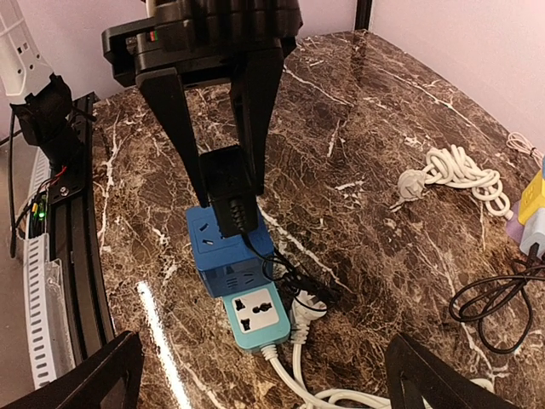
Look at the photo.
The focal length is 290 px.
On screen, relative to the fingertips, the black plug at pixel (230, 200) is higher.
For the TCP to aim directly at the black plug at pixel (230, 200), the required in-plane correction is 0.8 in left and 0.8 in up.
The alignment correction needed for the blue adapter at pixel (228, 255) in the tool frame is 1.0 in left and 1.3 in down.
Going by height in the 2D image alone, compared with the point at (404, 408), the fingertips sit higher.
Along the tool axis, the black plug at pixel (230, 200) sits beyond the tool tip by 3.3 in.
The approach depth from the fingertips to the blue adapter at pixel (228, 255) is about 4.3 in.
